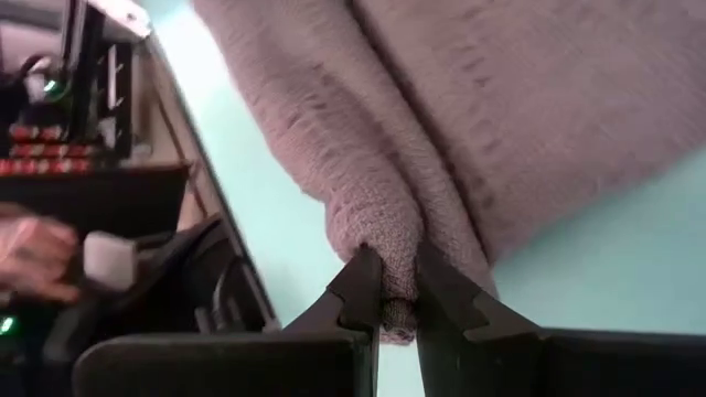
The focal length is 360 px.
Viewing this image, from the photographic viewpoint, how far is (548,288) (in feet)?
0.417

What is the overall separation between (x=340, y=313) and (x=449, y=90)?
96 millimetres

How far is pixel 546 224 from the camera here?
4.53 inches

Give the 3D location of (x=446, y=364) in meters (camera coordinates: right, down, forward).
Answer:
(0.018, 0.032, 0.069)

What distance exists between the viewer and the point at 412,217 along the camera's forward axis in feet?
0.322

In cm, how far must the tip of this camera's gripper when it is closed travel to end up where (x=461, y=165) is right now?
4.3

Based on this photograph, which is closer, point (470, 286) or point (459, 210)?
point (470, 286)

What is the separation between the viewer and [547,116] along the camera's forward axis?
112 mm

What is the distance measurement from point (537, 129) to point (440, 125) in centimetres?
3.2

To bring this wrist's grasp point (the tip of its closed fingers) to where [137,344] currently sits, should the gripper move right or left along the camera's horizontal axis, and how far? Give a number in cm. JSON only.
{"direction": "left", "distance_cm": 3.2}

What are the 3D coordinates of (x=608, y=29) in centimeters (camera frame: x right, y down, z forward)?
(7.4, -5.0, 10.2)

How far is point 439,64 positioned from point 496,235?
66 millimetres

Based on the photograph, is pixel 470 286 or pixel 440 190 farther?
pixel 440 190

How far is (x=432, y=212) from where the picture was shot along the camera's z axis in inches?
4.20

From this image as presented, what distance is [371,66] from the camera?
0.429ft

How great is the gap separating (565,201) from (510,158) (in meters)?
0.022

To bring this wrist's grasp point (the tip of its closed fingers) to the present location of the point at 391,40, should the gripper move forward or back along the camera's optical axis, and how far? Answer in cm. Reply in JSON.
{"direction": "forward", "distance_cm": 2.9}

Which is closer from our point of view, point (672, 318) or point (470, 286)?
point (470, 286)

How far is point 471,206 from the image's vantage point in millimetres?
123

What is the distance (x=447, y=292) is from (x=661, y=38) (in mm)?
93

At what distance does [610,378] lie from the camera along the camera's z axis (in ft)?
0.110

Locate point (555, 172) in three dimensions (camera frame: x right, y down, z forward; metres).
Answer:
(0.064, -0.009, 0.111)

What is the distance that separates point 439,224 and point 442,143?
0.035m

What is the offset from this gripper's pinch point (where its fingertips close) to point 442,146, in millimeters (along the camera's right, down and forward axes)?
(21, -38, 18)

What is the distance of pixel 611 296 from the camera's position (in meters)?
0.118
